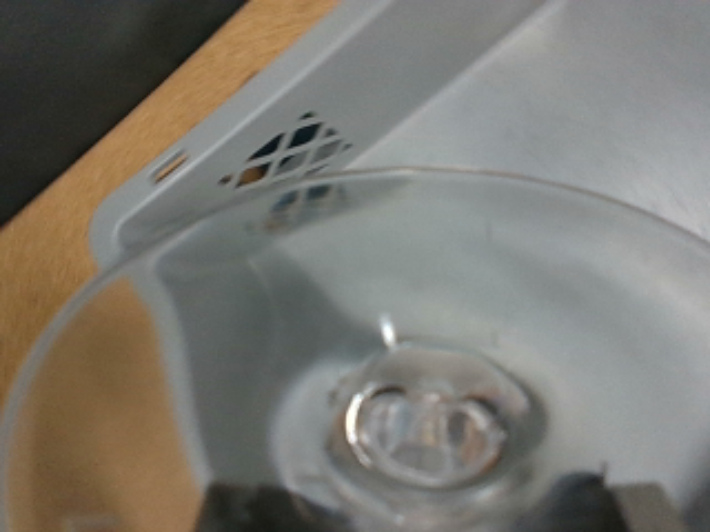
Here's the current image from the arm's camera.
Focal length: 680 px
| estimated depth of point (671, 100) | 0.371 m |
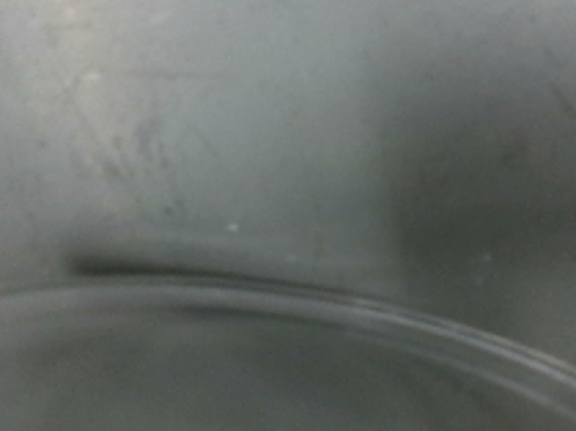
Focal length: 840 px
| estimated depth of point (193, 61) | 0.087 m |
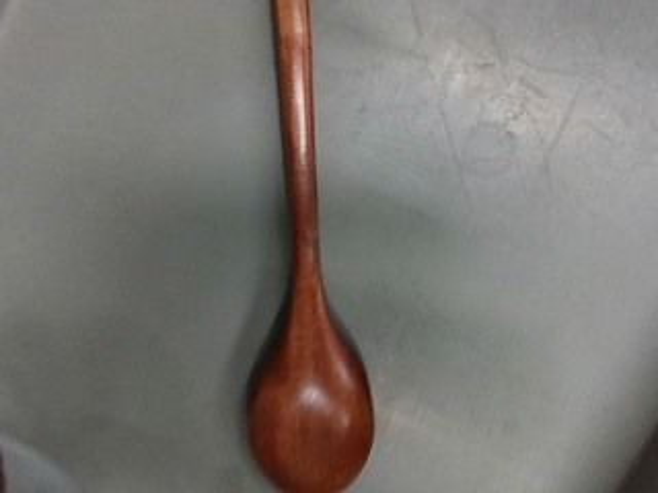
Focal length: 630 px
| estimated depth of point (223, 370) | 0.212 m |
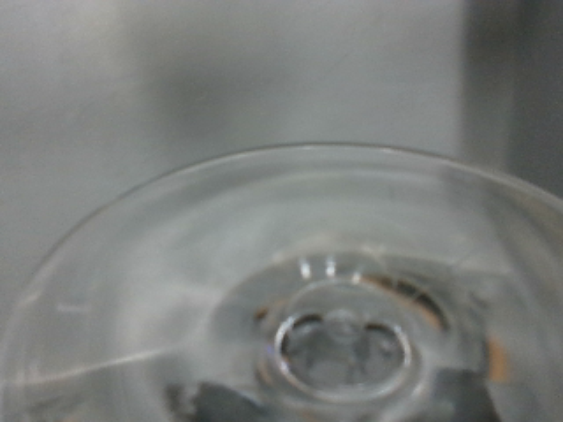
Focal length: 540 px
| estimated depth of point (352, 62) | 0.245 m |
